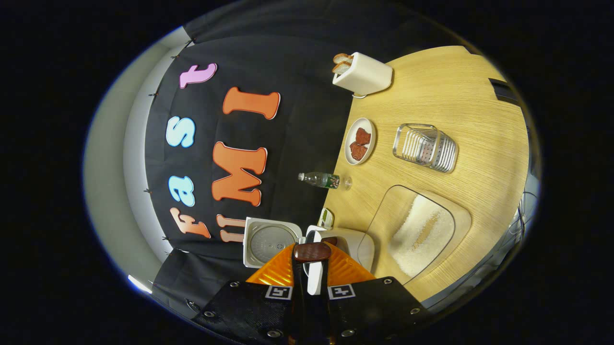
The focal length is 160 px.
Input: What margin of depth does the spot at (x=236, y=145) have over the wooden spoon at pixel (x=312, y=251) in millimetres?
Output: 636 millimetres
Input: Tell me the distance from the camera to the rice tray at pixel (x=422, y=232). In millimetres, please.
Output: 247 millimetres
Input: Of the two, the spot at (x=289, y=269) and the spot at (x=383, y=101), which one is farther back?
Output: the spot at (x=383, y=101)
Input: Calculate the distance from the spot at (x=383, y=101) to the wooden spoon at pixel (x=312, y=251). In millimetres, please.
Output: 605 millimetres
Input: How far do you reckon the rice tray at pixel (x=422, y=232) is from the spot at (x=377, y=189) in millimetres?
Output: 251 millimetres
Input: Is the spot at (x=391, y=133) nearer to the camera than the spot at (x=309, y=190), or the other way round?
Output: the spot at (x=391, y=133)
